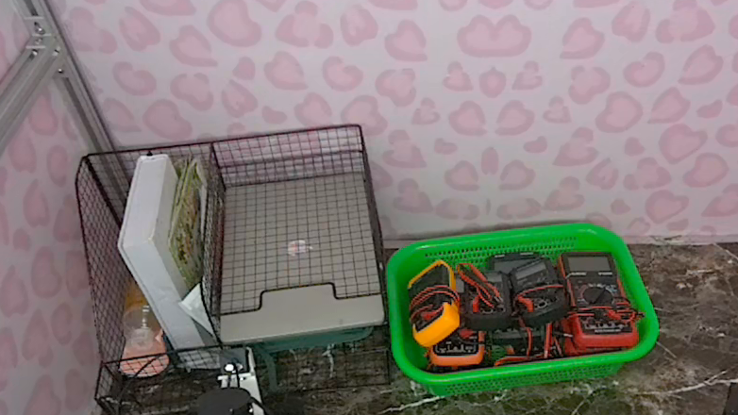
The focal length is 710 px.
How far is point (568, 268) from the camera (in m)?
1.069
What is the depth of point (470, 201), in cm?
121.0
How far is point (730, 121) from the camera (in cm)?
109.2
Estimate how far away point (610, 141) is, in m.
1.114
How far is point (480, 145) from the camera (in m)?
1.119
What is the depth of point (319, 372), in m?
1.067
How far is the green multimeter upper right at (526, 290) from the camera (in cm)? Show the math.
Real size ≈ 11.1 cm
Edge pixels: (486, 290), (565, 290)
Size in pixels = 565 − 486 = 79 px
Distance = focal length × real size / size in pixels = 710 × 11.1 / 79 = 99.8 cm
